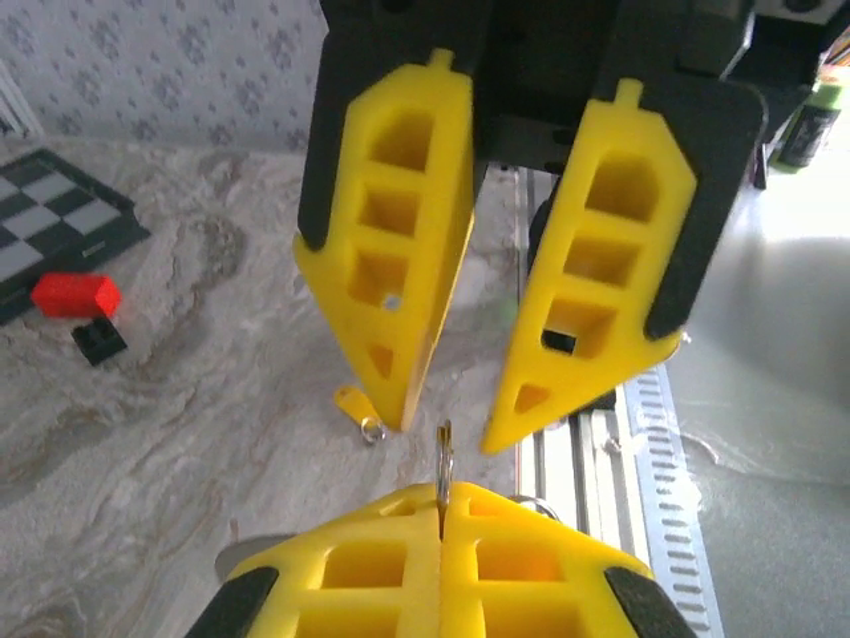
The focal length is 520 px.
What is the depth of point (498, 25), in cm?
9.4
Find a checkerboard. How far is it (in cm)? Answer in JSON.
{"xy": [67, 222], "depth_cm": 51.2}
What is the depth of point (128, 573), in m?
0.342
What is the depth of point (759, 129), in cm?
7.9
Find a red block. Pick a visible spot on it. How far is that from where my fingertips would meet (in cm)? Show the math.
Where the fingertips would meet: pixel (438, 516), depth: about 9.3 cm
Red block: pixel (60, 293), depth: about 46.4 cm
Forward = object depth - fingertip depth = 46.4 - 9.3 = 37.1 cm
Right of the fingertips: about -33.6 cm
Down from the fingertips: about -5.9 cm
Straight-line distance = sqrt(forward^2 + right^2 + down^2) = sqrt(37.1^2 + (-33.6)^2 + (-5.9)^2) = 50.4 cm
